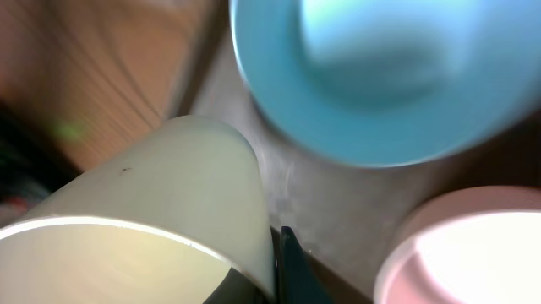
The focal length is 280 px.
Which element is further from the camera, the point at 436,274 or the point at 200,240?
the point at 436,274

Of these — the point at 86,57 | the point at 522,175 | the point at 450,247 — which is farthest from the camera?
the point at 86,57

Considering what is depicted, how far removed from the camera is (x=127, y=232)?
0.116 m

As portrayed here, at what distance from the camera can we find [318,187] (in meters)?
0.195

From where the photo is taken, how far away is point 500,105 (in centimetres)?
11.1

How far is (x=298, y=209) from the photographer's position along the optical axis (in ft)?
0.676

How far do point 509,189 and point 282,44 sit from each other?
14.8cm

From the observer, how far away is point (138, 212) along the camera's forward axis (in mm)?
63

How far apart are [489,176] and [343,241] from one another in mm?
99

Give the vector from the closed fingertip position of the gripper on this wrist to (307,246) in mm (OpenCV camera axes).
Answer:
(31, 40, 118)

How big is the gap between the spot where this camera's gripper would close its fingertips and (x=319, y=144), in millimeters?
70

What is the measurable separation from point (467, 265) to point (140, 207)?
0.200 m

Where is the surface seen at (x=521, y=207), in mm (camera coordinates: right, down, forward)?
(114, 25, 122)

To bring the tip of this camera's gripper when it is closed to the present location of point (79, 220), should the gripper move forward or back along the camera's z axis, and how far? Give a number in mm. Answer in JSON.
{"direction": "back", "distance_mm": 34}

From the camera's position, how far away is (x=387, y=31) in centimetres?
15.0

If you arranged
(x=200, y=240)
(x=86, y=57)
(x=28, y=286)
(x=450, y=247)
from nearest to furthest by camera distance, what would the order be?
1. (x=200, y=240)
2. (x=28, y=286)
3. (x=450, y=247)
4. (x=86, y=57)

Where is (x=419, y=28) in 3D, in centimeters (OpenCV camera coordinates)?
(8.1, -6.5, 14.4)

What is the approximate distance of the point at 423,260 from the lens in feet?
0.597

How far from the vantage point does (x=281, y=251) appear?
7.5 centimetres

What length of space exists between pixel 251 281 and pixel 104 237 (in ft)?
0.246

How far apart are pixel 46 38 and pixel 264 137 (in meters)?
0.225

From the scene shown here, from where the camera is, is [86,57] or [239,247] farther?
[86,57]

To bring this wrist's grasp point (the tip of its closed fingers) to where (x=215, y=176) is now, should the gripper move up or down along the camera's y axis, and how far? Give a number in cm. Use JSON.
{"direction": "up", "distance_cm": 2.7}

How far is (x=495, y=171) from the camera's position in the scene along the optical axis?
0.501ft

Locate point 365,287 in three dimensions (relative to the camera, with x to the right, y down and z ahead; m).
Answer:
(0.074, 0.104, 0.206)

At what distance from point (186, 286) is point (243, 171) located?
0.057 metres

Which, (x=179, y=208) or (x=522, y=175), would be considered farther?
(x=522, y=175)
